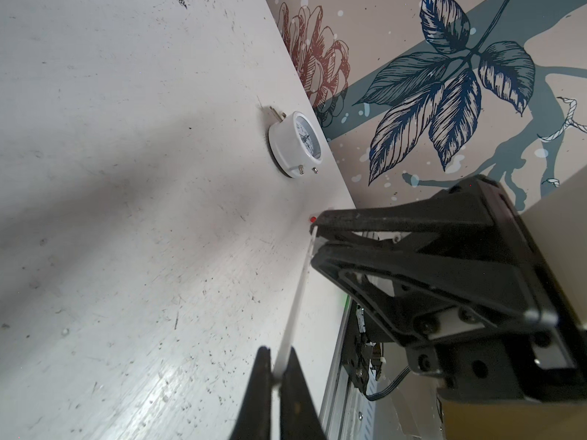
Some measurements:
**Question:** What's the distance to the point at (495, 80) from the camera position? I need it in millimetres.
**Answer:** 483 mm

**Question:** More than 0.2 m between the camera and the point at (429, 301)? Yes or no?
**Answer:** No

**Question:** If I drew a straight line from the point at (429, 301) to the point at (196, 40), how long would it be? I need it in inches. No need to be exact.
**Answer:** 13 in

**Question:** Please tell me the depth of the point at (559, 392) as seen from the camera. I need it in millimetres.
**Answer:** 102 mm

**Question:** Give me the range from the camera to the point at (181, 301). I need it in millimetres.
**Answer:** 190 mm

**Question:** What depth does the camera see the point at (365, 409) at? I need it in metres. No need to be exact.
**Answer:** 0.40 m

